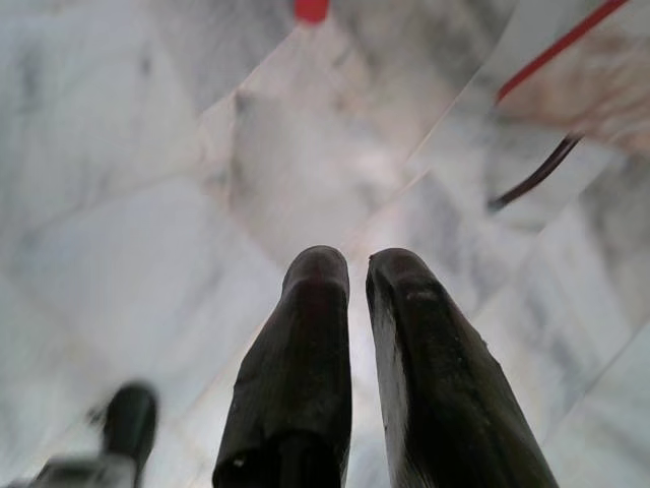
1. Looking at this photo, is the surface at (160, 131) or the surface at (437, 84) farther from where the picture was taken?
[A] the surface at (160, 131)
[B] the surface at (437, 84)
B
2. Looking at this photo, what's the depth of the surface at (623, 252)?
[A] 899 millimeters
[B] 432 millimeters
A
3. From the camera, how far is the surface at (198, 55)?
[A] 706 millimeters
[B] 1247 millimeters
A
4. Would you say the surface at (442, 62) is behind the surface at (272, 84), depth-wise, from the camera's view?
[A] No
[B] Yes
B
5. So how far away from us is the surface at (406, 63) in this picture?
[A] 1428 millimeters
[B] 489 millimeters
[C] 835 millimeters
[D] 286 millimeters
C
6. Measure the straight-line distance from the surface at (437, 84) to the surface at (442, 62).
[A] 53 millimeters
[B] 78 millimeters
A
